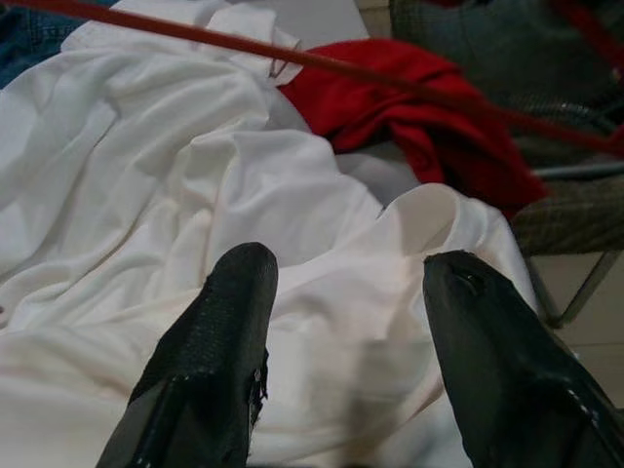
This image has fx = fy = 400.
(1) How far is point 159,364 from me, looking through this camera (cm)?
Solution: The camera is 6.3 centimetres from point 159,364.
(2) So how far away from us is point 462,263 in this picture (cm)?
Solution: 8.8 centimetres.
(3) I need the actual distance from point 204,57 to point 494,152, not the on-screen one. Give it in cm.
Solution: That's roughly 20.1 centimetres.
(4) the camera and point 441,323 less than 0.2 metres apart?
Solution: Yes
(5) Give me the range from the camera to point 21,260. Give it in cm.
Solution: The depth is 18.1 centimetres.
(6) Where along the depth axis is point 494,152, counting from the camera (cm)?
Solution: Somewhere near 27.6 centimetres.
